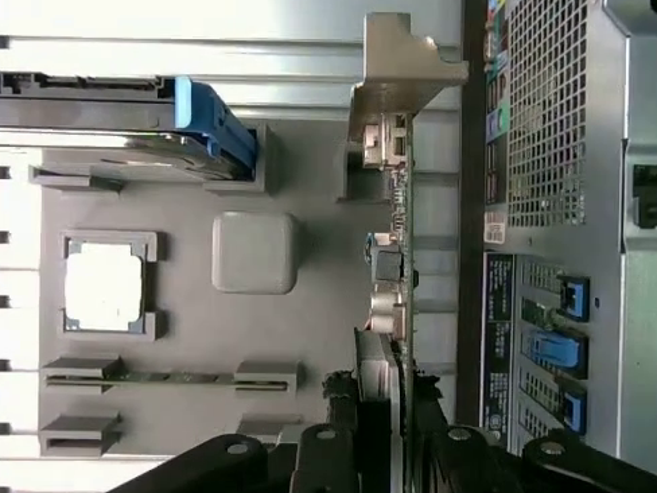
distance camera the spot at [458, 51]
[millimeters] 322 mm
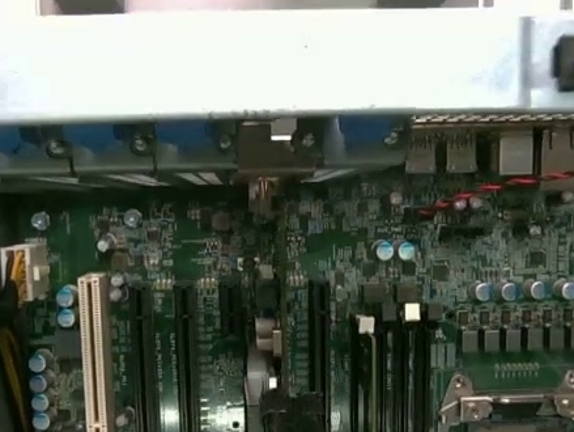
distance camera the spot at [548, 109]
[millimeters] 92 mm
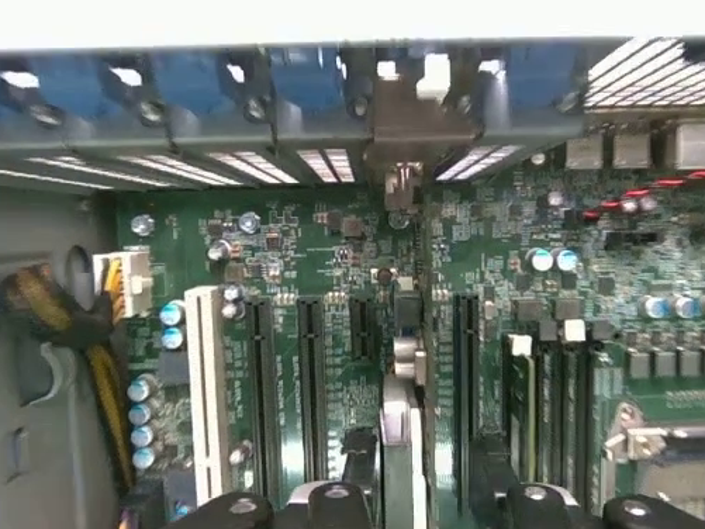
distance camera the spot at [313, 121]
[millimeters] 110 mm
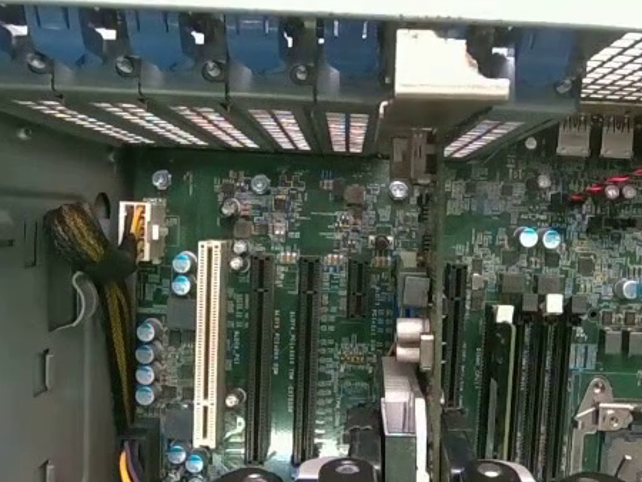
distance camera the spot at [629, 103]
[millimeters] 197 mm
